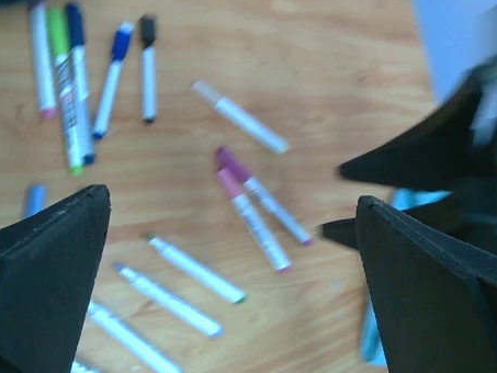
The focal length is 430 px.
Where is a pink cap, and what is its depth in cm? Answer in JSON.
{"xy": [229, 183], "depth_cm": 41.3}
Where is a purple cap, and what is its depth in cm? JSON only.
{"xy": [227, 158], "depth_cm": 41.7}
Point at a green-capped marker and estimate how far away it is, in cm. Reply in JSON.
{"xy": [56, 21], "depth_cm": 35.8}
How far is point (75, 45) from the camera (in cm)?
36.1
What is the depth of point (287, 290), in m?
0.432
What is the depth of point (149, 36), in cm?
39.8
